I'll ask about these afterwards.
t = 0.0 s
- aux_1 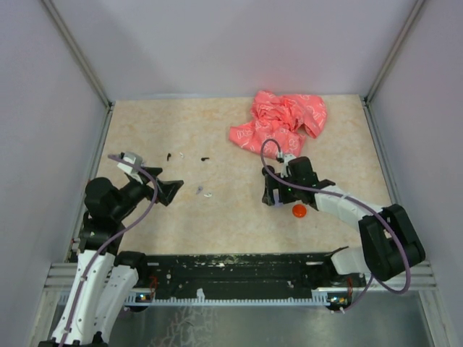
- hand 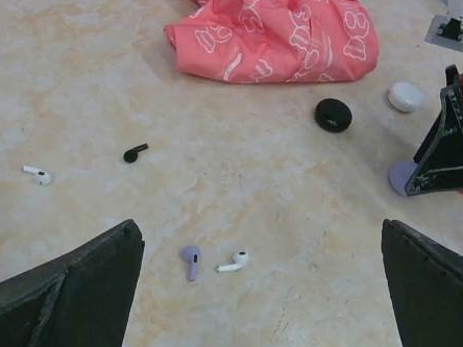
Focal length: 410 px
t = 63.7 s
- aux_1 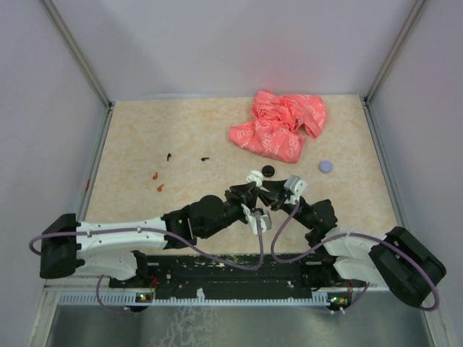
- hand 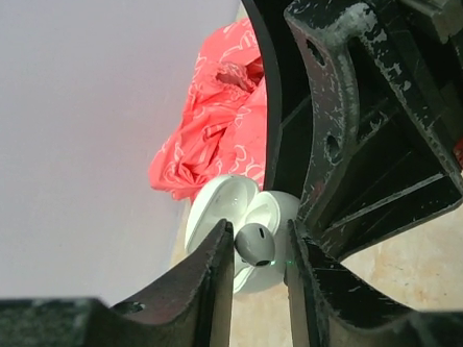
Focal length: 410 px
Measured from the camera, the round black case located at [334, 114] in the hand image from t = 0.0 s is 510 millimeters away.
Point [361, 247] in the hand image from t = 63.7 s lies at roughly 164 millimeters from the camera.
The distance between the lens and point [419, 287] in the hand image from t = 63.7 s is 331 millimeters.
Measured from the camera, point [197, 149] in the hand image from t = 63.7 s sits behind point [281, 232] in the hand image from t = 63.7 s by 395 millimeters.
